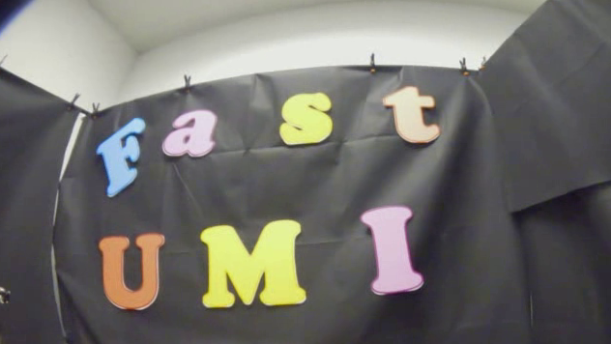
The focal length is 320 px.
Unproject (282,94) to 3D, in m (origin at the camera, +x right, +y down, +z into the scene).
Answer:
(-0.101, -0.350, 1.196)

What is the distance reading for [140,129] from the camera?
3.901ft

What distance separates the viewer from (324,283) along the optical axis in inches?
34.86

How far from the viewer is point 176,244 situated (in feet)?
3.241

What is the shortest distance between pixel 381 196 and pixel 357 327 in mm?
474

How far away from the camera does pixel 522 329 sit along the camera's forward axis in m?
0.669

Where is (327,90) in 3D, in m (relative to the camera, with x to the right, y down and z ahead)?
(0.069, -0.369, 1.195)

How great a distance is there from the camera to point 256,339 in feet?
2.704

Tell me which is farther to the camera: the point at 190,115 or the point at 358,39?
the point at 358,39

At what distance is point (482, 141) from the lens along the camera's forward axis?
99.2 cm

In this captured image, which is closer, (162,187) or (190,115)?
(162,187)

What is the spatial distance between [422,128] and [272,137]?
541mm

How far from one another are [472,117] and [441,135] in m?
0.163

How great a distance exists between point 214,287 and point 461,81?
1.290 meters

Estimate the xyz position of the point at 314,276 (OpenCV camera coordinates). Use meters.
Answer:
(0.021, 0.360, 0.902)

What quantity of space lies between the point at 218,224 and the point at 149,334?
0.512 metres

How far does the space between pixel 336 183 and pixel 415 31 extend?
1280mm

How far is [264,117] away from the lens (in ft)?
3.786

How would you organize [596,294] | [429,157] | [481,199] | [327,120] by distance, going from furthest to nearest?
[327,120] → [429,157] → [481,199] → [596,294]

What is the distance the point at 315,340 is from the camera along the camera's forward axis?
79.8cm

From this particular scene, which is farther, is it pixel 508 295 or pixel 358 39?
pixel 358 39

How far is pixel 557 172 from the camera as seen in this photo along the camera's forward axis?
2.150 feet

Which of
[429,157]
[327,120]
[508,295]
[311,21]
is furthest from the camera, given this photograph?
[311,21]
